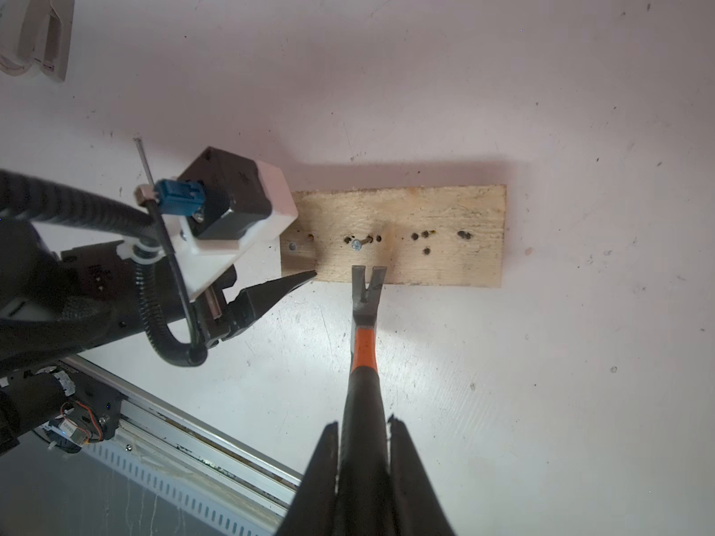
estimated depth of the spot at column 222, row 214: 14.2 cm.
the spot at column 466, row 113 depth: 27.1 cm.
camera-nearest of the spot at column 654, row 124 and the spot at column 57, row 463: The spot at column 654, row 124.
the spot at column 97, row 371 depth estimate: 43.3 cm.
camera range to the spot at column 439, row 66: 27.1 cm.
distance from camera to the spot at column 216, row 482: 40.4 cm.
